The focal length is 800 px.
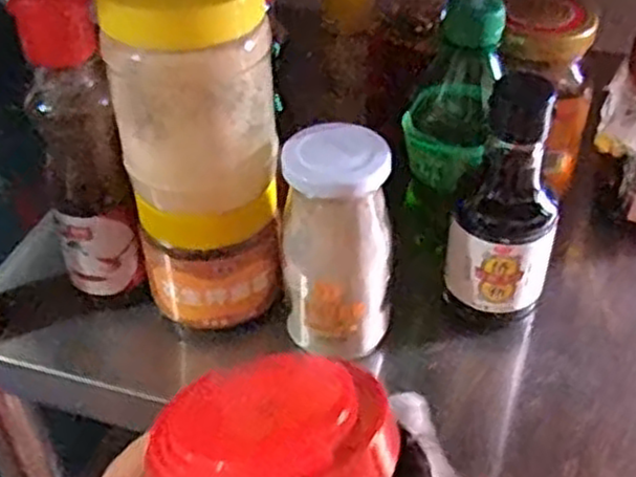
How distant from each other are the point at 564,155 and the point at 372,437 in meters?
0.311

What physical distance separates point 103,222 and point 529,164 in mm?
217

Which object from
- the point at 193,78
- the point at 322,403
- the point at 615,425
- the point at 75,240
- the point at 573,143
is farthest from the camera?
the point at 573,143

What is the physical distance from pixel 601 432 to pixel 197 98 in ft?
0.800

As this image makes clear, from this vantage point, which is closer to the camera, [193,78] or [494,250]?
[193,78]

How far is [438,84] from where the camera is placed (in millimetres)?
426

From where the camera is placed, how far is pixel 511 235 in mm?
390

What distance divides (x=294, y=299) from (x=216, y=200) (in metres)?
0.065

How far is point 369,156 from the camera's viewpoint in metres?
0.354

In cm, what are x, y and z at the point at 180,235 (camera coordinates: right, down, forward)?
(-7.0, -0.2, 40.8)

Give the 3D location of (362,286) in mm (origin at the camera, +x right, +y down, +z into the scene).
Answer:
(21, 23, 379)

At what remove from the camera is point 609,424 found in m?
0.380

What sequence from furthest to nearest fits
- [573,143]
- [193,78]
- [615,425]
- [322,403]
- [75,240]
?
[573,143] → [75,240] → [615,425] → [193,78] → [322,403]

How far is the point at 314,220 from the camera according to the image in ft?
1.216

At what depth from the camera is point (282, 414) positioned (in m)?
0.222

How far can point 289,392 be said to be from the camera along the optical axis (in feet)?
0.753

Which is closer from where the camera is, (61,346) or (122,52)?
(122,52)

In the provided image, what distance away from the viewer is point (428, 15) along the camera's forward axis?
43.7 cm

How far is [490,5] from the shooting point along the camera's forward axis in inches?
15.24

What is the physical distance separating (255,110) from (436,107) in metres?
0.115

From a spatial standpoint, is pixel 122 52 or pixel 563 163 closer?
pixel 122 52

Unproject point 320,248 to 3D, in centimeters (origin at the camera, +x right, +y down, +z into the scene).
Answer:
(0.1, 0.5, 37.7)

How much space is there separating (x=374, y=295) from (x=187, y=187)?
4.13 inches
